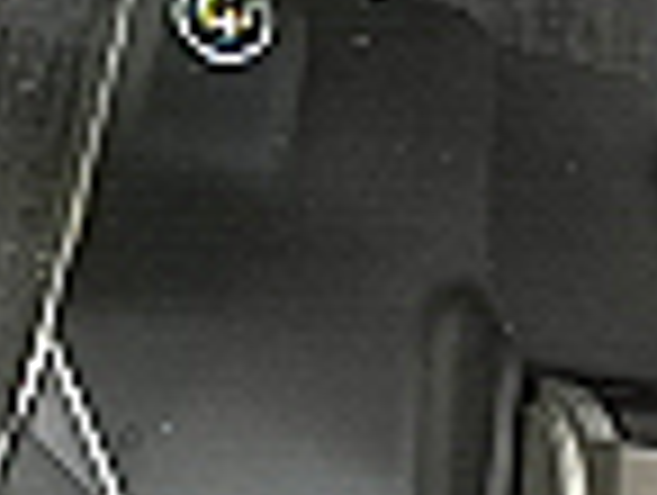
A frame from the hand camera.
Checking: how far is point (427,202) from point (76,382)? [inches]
Roughly 8.2 inches
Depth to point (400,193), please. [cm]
Roughly 46.1 centimeters
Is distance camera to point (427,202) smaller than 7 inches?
No
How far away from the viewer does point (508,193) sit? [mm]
Roughly 523 millimeters
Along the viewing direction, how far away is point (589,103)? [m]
Roughly 0.570 meters
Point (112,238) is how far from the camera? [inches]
Roughly 16.3 inches
